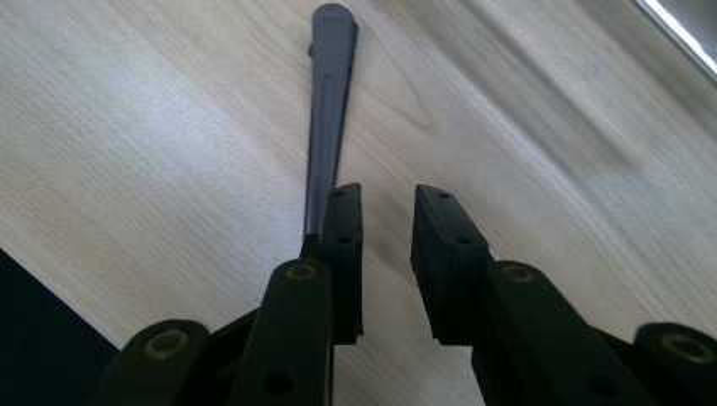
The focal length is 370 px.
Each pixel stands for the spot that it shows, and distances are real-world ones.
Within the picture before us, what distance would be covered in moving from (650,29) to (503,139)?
5.5cm

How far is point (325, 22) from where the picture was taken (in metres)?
0.107

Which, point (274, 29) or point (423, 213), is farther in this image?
point (274, 29)

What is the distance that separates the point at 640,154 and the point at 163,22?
16.0 cm

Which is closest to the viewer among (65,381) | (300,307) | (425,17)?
(300,307)

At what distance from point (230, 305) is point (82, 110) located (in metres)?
0.083

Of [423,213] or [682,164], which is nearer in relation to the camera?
[423,213]

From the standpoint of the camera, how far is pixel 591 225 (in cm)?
12.1

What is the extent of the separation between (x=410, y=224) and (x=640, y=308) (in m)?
0.084

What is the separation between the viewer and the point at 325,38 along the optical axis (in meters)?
0.108

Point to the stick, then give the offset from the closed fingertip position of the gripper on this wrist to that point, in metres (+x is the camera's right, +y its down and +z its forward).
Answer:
(328,109), offset (-0.018, -0.036, 0.002)

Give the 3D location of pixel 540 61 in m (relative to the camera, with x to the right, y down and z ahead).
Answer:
(0.058, -0.045, 0.115)

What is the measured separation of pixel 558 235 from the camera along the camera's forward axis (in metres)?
0.122

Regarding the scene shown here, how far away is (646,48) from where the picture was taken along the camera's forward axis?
0.373ft

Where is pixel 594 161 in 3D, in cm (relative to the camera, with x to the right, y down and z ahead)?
(7.7, -1.3, 11.8)

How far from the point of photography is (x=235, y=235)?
126 millimetres

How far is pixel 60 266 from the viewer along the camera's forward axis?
129mm

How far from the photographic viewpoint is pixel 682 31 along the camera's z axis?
0.113 metres
